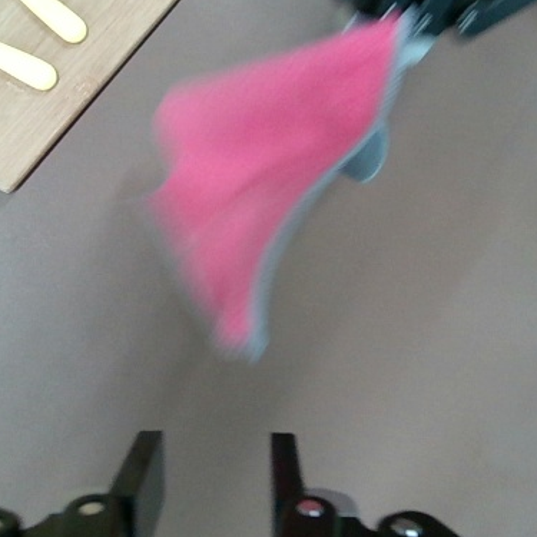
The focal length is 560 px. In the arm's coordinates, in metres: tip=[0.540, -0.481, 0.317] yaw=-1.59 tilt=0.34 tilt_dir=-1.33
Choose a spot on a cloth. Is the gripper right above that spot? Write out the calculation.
Cloth: at (268, 184)
Going straight down, the gripper lands at: (114, 329)
Error right in the picture: about 0.044 m
Error up in the picture: about 0.092 m
Picture right, in the arm's axes = (cos(yaw), sin(yaw)) = (cos(-1.59), sin(-1.59)) = (-0.019, -1.000)
Picture up, in the arm's axes = (-sin(yaw), cos(yaw)) = (1.000, -0.019)
Move = error right * picture right + error up * picture up = 0.044 * (-0.019, -1.000) + 0.092 * (1.000, -0.019) = (0.091, -0.046) m
Target = tip + move = (0.540, -0.481) + (0.091, -0.046) = (0.631, -0.527) m
Length of the move = sqrt(0.091^2 + (-0.046)^2) = 0.102 m
Lined up (within 0.02 m)? 0.102 >= 0.02, so no
